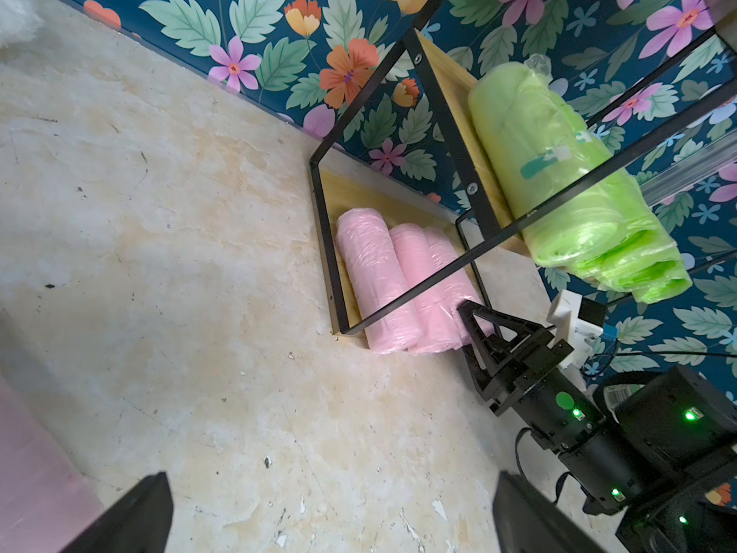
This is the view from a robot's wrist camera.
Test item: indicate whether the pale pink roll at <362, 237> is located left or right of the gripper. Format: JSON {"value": "right"}
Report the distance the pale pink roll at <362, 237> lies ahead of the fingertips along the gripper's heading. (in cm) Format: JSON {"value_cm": 27}
